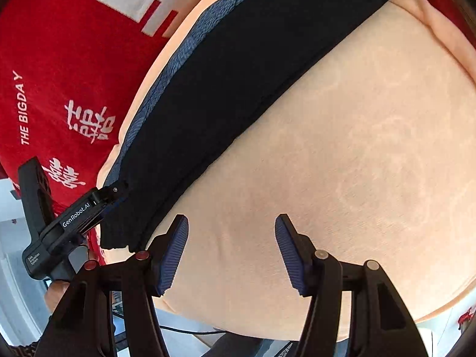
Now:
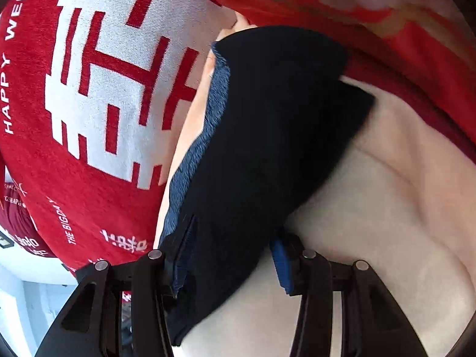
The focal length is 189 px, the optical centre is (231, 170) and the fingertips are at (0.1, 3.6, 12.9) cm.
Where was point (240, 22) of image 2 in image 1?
out of view
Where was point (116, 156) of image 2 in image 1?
out of view
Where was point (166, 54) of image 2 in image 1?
out of view
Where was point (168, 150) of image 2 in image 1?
out of view
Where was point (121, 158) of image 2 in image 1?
out of view
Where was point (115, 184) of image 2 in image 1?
[116, 24]
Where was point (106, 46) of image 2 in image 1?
out of view
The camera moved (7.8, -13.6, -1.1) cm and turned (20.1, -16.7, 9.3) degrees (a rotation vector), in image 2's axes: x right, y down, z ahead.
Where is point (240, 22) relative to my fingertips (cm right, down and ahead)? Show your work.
In image 1: out of view, so can't triangulate
Estimated depth ≈ 18.0 cm
Right of the camera ≈ 1.2 cm
Down from the camera ≈ -18.4 cm
From the fingertips = (right, down, depth) − fingertips = (1.2, -18.4, 18.0) − (0.1, 3.6, 12.9) = (1.1, -22.0, 5.1) cm
Is that point where the fingertips would close? no
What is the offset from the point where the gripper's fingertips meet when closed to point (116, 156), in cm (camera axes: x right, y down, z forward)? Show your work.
In image 1: out of view, so can't triangulate
Estimated depth ≈ 25.7 cm
Right of the camera ≈ -18.2 cm
Down from the camera ≈ -2.2 cm
From the fingertips = (right, down, depth) − fingertips = (-18.2, -2.2, 25.7) − (0.1, 3.6, 12.9) = (-18.3, -5.8, 12.8) cm
Is that point where the fingertips would close? no
